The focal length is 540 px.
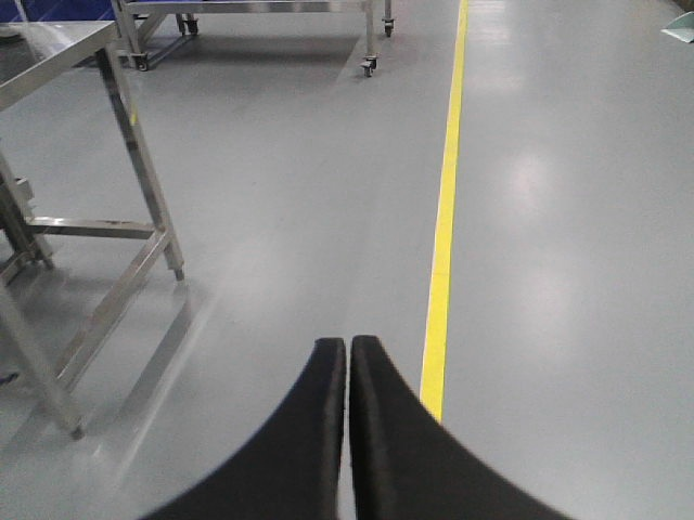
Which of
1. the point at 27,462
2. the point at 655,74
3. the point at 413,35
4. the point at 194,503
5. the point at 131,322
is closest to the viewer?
the point at 194,503

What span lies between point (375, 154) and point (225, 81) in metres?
1.252

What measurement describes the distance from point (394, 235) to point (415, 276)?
22.2 cm

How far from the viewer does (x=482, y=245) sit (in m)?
1.734

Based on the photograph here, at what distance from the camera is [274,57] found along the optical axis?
3344 mm

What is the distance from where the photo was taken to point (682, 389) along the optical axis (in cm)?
126.3

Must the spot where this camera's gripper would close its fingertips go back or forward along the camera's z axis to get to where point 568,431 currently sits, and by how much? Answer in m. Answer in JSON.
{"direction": "forward", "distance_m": 1.070}

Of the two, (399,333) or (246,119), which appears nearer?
(399,333)

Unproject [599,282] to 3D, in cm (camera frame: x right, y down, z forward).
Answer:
(73.5, 11.7, 156.9)

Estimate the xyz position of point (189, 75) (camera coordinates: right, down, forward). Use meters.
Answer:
(-0.921, -0.983, 3.162)

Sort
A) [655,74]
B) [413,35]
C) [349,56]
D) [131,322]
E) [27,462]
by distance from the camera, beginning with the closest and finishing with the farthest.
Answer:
[27,462] → [131,322] → [655,74] → [349,56] → [413,35]

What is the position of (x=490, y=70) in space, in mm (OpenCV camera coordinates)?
(795, -945, 2964)

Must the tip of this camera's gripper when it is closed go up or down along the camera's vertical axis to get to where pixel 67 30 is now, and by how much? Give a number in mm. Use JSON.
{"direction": "up", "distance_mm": 487}

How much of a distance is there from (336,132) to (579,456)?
1708 millimetres

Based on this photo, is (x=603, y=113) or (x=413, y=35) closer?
(x=603, y=113)

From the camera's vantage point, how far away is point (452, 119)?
2490 millimetres

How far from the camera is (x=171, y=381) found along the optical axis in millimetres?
1359

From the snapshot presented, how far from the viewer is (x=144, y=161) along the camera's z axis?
4.667 feet

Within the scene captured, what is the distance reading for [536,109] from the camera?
2529 mm

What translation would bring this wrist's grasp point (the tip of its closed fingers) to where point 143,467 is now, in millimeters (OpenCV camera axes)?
(-441, 461, 1055)

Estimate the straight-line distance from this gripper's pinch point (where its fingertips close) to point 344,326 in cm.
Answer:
137.0

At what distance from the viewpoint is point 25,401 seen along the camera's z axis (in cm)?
134.1

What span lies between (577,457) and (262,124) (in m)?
1.969

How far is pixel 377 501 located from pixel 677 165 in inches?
94.19

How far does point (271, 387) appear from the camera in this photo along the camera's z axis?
4.348 feet

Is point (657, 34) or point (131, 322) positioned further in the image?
point (657, 34)

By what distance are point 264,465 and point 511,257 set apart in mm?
1691
